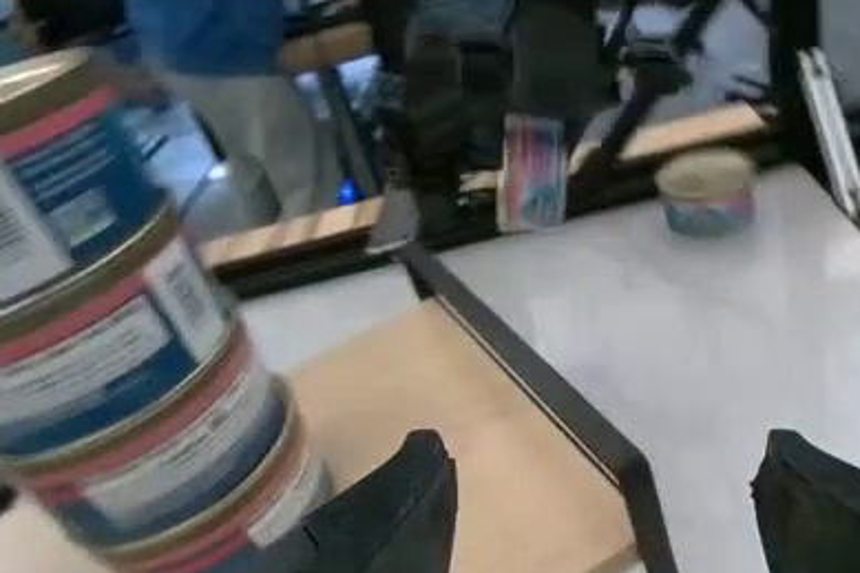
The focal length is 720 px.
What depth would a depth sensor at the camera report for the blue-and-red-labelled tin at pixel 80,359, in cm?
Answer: Roughly 18.7 cm
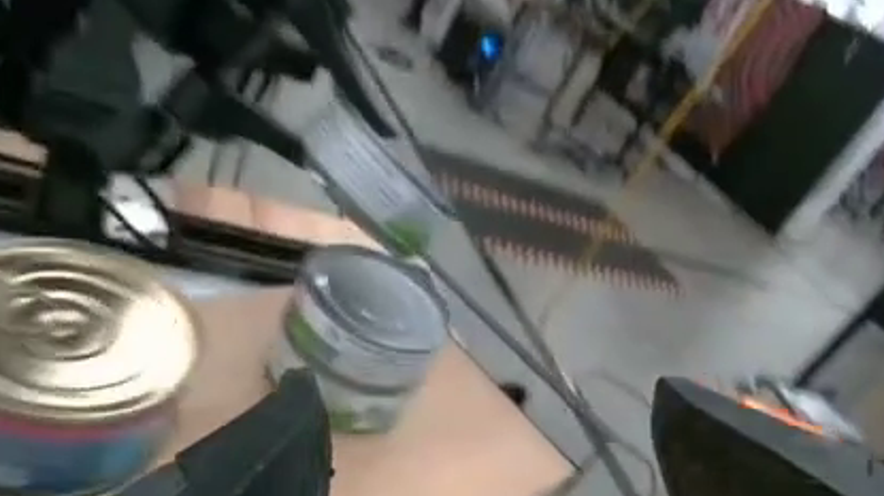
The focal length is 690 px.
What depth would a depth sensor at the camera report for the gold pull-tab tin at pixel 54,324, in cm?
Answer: Roughly 22.3 cm
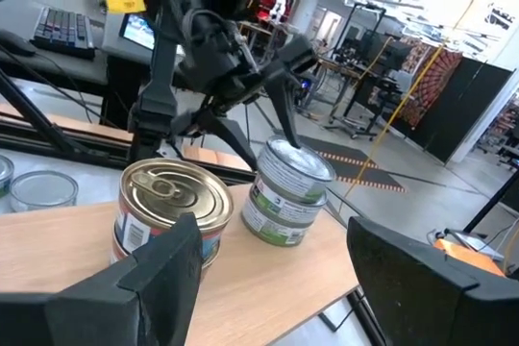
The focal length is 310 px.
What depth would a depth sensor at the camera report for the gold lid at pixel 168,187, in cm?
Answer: Roughly 23.1 cm
